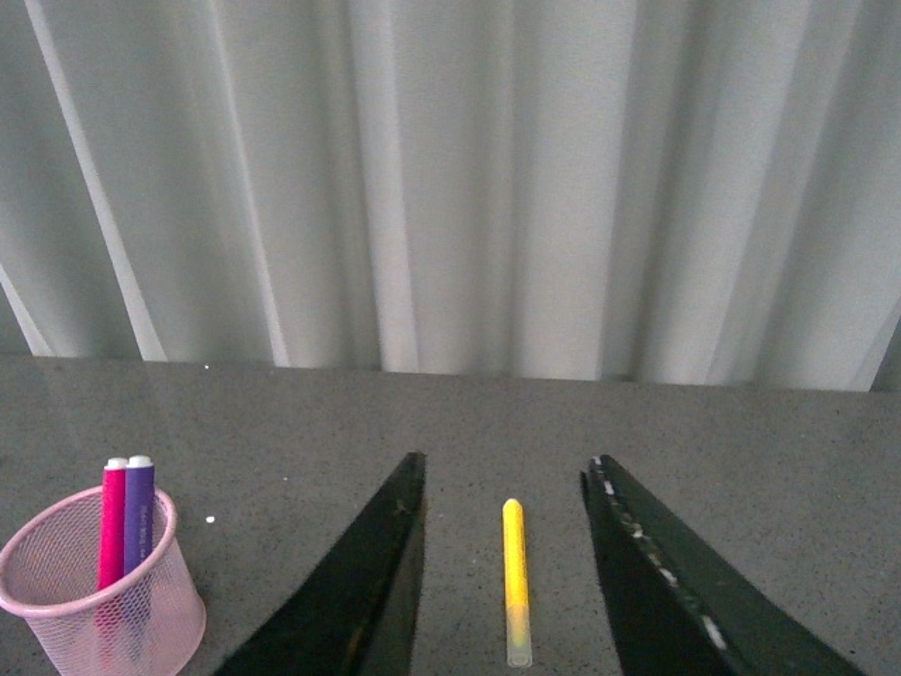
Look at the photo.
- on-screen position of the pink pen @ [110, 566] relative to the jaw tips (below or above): below
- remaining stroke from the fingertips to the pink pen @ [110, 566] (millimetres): 132
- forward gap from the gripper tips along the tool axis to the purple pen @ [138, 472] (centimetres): 17.2
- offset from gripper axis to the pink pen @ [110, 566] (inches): left by 7.9 and down by 7.7
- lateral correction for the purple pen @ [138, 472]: left
